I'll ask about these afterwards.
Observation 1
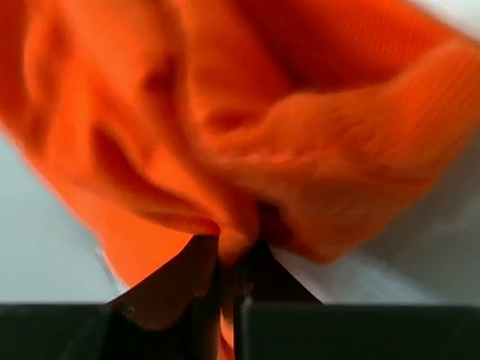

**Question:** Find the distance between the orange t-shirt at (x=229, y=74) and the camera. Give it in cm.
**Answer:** 9.9 cm

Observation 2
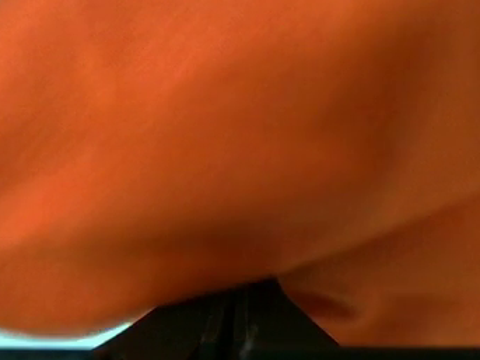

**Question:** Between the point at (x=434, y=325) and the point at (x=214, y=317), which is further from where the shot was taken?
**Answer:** the point at (x=434, y=325)

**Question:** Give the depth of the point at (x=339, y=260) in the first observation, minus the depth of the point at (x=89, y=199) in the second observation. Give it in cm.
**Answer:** 3.2 cm

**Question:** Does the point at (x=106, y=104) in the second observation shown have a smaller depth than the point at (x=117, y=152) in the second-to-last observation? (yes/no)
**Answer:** yes

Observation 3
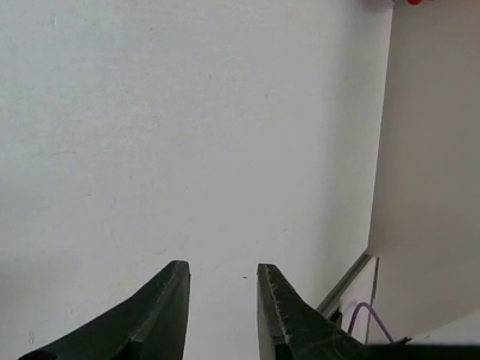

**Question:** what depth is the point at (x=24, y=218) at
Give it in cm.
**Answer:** 21.5 cm

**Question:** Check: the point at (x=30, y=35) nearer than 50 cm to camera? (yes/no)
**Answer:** yes

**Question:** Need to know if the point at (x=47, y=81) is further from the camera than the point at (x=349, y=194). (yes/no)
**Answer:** no

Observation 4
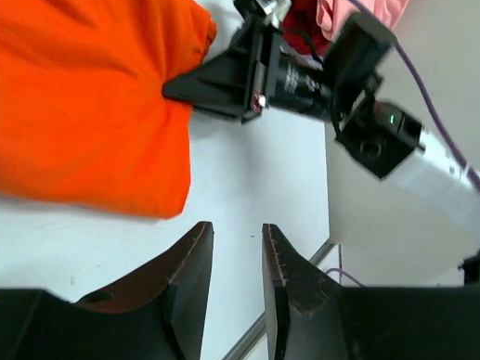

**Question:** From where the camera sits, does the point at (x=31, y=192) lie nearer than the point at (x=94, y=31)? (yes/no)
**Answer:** yes

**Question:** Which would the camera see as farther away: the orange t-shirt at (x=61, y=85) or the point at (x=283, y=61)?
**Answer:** the point at (x=283, y=61)

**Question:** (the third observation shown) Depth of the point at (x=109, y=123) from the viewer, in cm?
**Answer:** 25.3 cm

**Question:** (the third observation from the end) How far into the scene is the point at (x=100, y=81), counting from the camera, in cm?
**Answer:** 9.2 cm

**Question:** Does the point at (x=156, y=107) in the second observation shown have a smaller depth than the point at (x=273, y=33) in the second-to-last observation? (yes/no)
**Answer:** yes

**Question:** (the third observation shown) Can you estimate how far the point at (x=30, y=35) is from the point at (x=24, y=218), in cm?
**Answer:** 8.1 cm

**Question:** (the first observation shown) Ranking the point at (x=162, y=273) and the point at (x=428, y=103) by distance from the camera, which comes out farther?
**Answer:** the point at (x=162, y=273)

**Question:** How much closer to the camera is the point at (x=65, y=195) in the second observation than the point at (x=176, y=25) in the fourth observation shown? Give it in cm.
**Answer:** 25.0 cm

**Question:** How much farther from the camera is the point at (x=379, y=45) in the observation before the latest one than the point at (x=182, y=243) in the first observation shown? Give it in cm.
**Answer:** 55.2 cm

